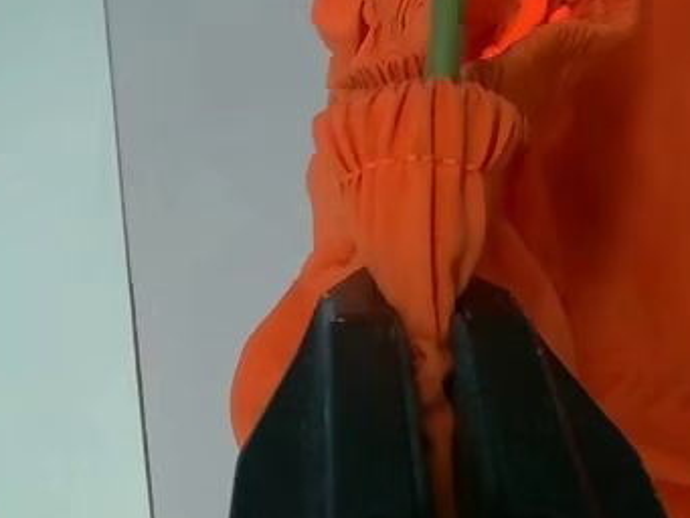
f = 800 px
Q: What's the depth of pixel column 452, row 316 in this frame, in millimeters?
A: Looks like 78 mm.
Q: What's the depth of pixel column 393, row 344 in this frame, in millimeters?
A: Looks like 73 mm.
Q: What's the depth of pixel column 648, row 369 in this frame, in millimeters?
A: Looks like 210 mm.
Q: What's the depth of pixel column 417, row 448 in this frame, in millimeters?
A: Looks like 66 mm.
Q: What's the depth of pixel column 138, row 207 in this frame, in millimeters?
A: Looks like 380 mm.
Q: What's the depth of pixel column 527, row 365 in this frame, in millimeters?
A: Looks like 73 mm.
